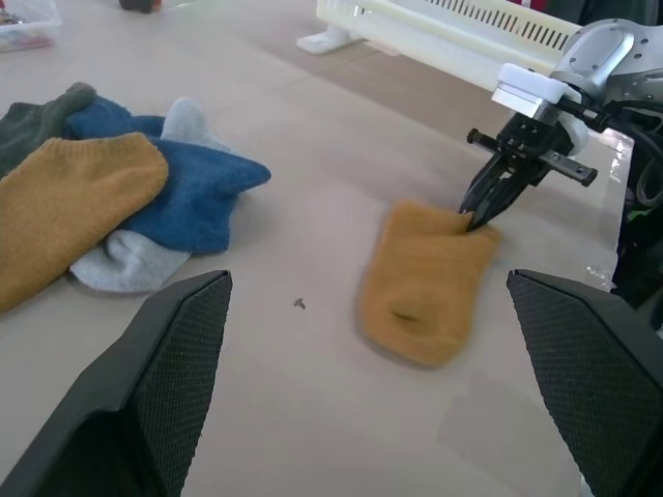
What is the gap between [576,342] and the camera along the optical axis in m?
0.076

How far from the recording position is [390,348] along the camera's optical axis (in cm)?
24.3

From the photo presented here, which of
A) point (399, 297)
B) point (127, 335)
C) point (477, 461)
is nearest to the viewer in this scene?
point (127, 335)

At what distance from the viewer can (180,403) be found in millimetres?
72

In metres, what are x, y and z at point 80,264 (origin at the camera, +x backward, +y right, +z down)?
(-0.237, -0.147, 0.007)

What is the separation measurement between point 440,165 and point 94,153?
0.301 metres

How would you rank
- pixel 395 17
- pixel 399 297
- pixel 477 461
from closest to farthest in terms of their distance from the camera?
pixel 477 461
pixel 399 297
pixel 395 17

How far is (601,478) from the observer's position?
6.8 cm

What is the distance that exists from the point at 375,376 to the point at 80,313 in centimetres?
16.7

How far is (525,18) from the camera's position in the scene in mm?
389

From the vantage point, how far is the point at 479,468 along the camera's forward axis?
0.203 metres

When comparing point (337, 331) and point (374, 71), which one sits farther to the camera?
point (374, 71)

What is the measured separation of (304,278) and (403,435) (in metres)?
0.113

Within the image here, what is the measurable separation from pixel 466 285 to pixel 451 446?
0.367ft

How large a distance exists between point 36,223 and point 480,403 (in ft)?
0.908

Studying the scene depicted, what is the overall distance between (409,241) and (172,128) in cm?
19.4

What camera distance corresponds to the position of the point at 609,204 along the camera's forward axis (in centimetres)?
42.3

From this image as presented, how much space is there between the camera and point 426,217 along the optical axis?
0.324 m

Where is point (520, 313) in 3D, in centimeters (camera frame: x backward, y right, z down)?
(-9.7, 4.5, 1.5)

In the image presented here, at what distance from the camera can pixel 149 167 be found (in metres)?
0.265

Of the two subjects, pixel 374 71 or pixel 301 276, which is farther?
pixel 374 71

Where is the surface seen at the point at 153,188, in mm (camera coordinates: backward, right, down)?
(-255, -111, -40)

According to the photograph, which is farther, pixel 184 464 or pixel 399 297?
pixel 399 297
